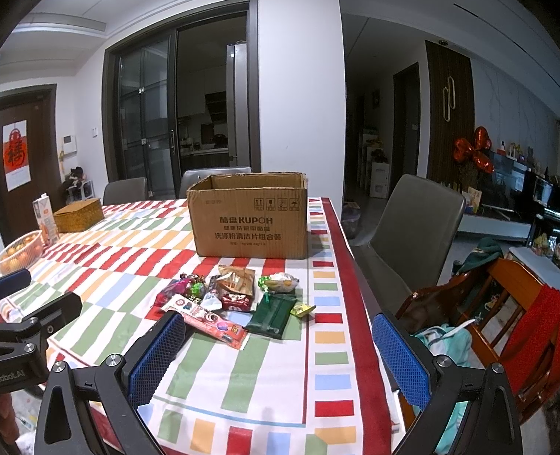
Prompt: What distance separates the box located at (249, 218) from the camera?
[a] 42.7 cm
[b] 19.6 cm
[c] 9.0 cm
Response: a

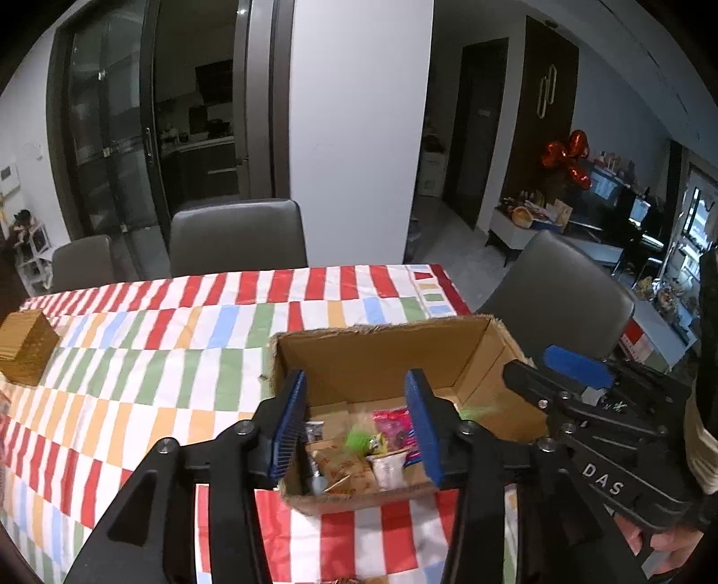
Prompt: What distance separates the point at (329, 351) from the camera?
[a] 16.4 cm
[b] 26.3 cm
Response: b

